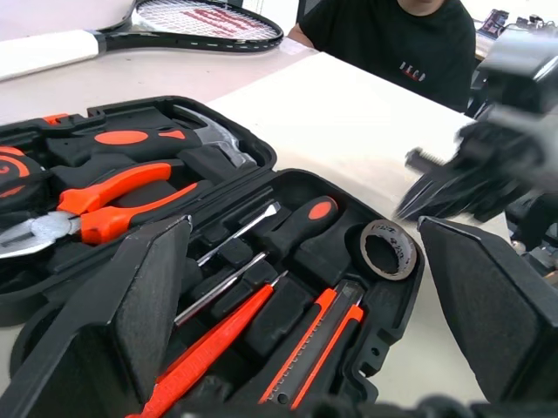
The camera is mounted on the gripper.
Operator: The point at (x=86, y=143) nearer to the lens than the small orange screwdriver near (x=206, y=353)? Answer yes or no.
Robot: No.
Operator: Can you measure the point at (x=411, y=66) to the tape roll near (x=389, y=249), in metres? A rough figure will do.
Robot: 0.72 metres.
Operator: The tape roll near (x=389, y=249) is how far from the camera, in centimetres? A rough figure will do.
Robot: 26 centimetres.
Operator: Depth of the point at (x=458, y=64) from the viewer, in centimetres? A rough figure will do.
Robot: 83 centimetres.
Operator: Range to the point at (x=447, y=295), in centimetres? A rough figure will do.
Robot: 9 centimetres.
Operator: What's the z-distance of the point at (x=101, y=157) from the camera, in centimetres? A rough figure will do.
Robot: 25 centimetres.
